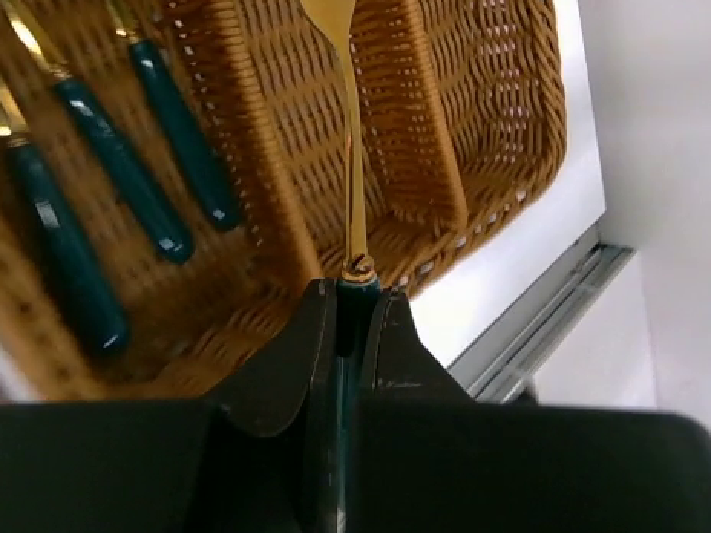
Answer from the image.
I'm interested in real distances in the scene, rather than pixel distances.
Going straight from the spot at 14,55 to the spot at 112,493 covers 8.5 in.
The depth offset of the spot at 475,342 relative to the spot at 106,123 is 8.5 in.
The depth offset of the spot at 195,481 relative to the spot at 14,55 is -6.4 in.
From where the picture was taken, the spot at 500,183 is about 13.0 in away.
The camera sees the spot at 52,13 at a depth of 8.2 in.
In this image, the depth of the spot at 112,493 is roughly 1.3 in.
